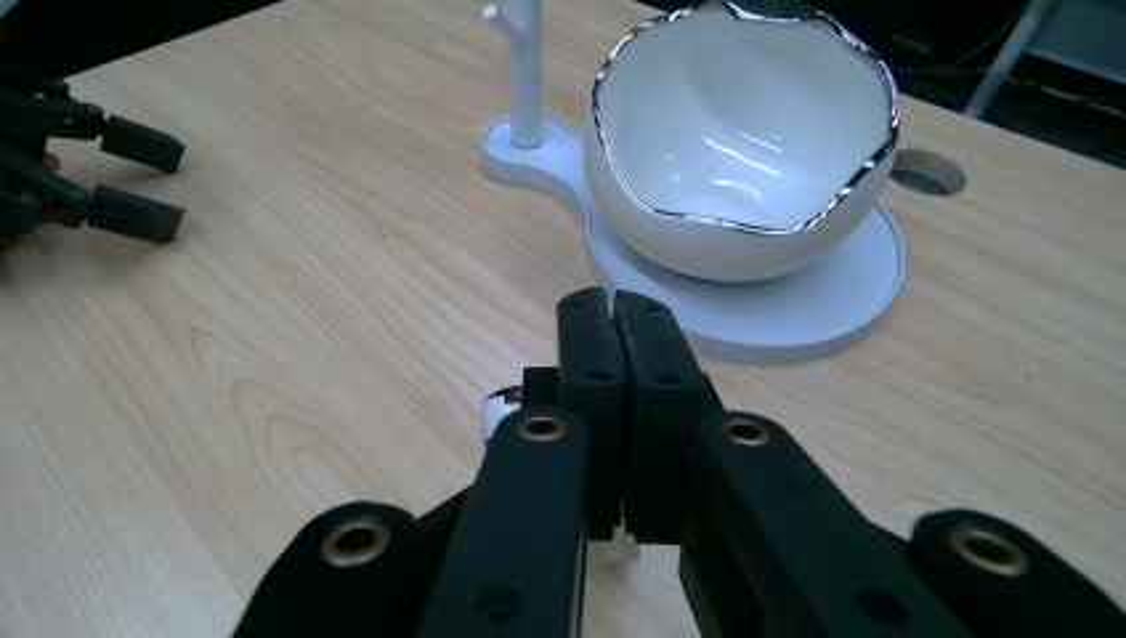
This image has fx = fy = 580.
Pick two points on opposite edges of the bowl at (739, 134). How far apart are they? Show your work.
Real size: about 12.5 cm
Opposite edges: (585, 140), (896, 140)
Apparent size = 896 - 585 = 311 px
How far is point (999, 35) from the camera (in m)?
1.523
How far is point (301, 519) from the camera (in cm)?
22.7
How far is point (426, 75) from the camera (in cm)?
44.8
